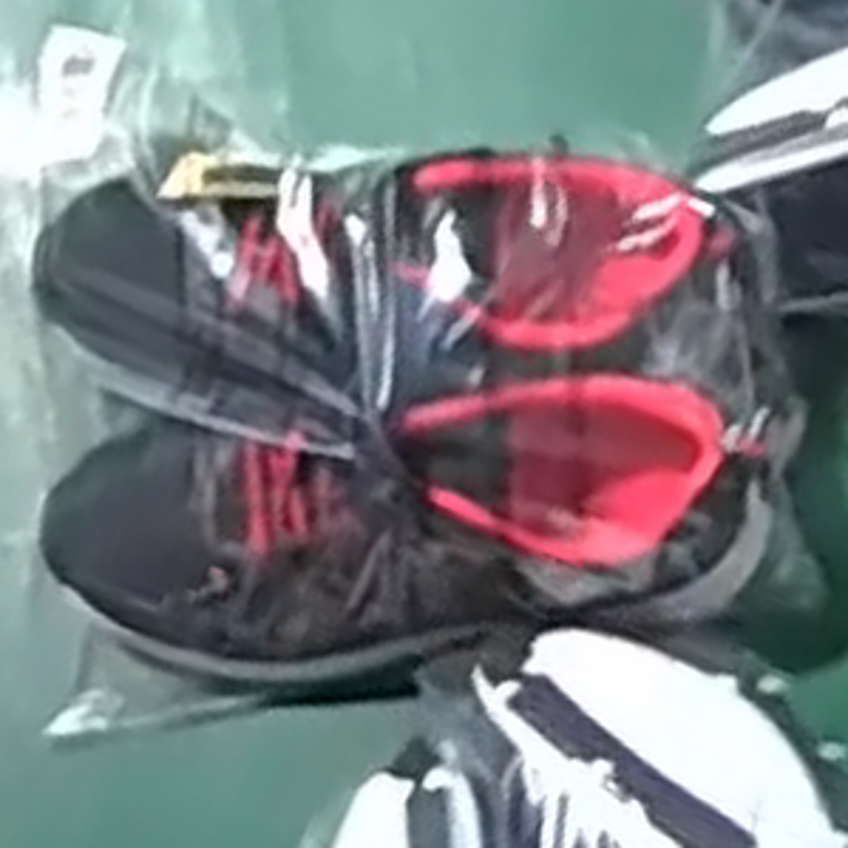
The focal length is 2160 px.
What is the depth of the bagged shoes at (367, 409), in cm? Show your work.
Edge pixels: (42, 514), (780, 514)
Actual size ≈ 24.7 cm
Size in pixels = 780 − 42 = 738 px
Depth = focal length × actual size / size in pixels = 2160 × 24.7 / 738 = 72.3 cm
